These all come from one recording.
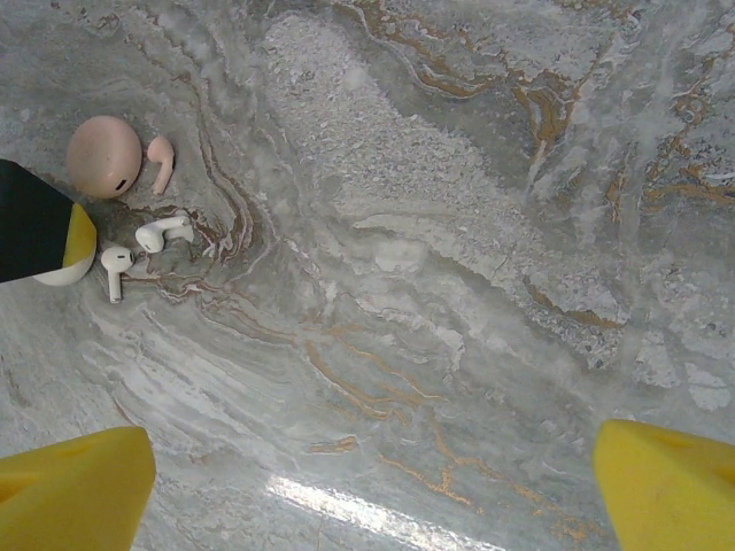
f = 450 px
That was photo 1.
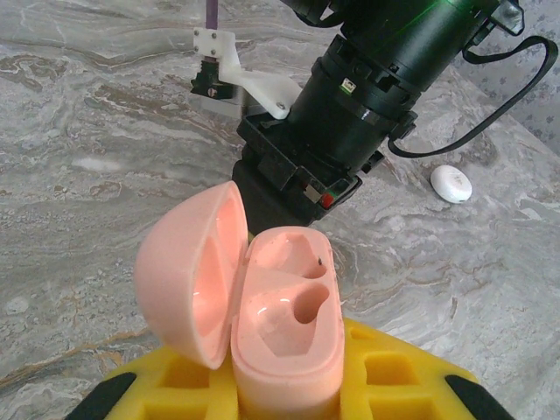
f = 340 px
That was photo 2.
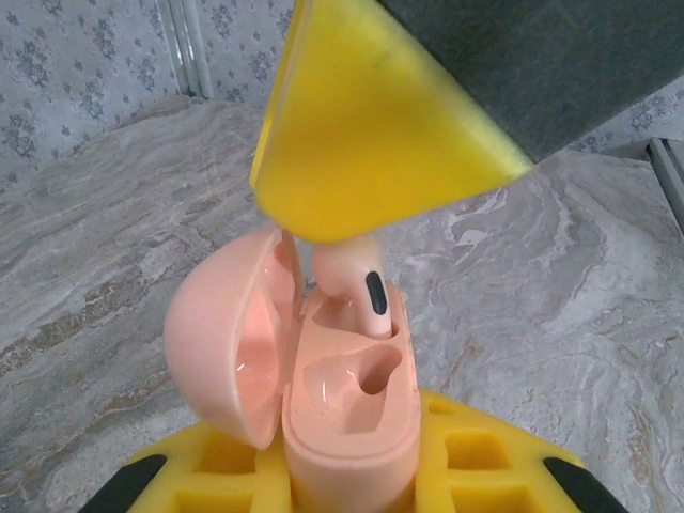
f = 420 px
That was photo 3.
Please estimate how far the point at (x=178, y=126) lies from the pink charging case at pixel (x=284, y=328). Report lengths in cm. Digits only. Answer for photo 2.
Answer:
28.8
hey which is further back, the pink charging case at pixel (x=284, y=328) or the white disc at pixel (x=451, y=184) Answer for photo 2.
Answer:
white disc
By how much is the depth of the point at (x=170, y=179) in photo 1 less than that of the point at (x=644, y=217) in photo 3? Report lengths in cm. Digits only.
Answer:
17.2
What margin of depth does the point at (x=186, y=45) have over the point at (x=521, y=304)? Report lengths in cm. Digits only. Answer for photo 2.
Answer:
5.9
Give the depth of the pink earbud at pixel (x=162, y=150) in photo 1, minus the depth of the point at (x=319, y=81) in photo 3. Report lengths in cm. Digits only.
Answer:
20.3
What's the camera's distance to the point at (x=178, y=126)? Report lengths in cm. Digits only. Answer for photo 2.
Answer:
31.8
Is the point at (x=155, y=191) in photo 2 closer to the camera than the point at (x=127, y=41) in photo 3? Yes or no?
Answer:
yes
